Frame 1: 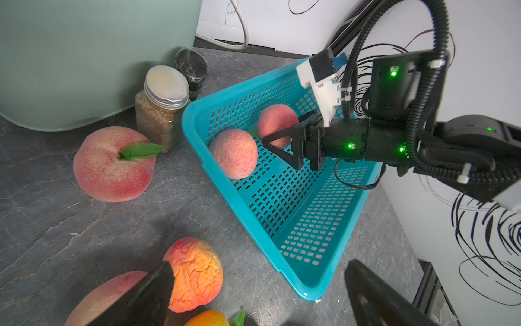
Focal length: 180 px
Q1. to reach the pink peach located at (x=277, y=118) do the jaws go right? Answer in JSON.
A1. {"answer": true}

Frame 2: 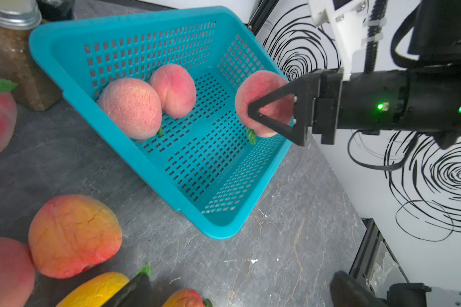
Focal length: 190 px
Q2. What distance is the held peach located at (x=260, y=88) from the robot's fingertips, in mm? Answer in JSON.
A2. {"answer_mm": 206}

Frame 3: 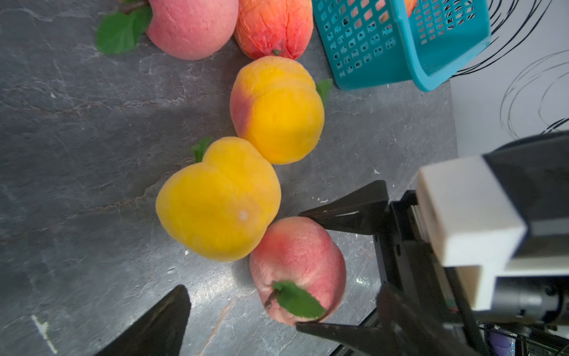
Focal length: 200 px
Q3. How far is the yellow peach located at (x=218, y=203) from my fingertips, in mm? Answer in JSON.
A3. {"answer_mm": 53}

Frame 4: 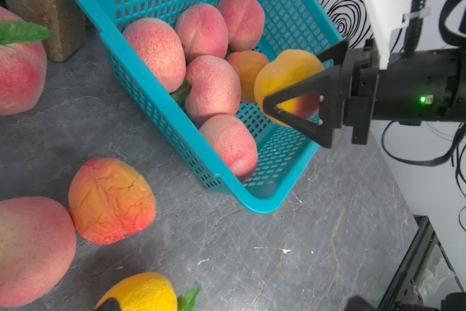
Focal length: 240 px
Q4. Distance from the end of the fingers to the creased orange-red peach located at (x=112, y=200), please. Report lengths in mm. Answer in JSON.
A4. {"answer_mm": 142}

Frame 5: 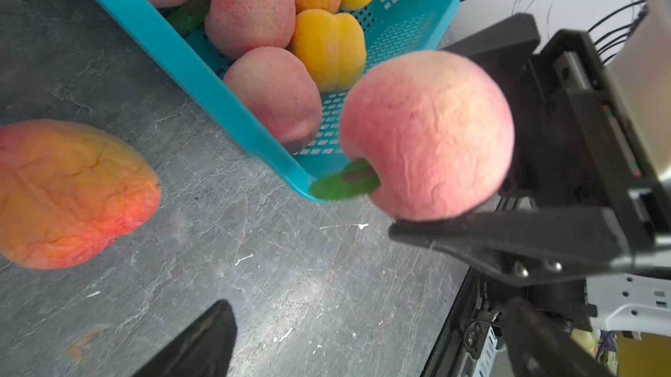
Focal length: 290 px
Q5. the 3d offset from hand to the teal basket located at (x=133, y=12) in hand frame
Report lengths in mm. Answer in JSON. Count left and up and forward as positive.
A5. {"left_mm": 107, "up_mm": 79, "forward_mm": 83}

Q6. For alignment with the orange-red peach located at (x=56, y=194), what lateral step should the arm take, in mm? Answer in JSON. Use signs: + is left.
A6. {"left_mm": 143}

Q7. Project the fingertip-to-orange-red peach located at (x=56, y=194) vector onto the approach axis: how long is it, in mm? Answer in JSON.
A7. {"answer_mm": 48}

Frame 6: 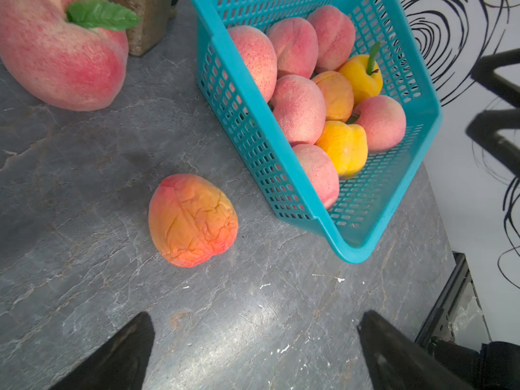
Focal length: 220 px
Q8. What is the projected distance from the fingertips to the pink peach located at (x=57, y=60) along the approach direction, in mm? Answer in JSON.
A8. {"answer_mm": 90}

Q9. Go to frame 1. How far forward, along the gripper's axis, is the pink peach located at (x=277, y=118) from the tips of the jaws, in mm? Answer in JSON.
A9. {"answer_mm": 231}

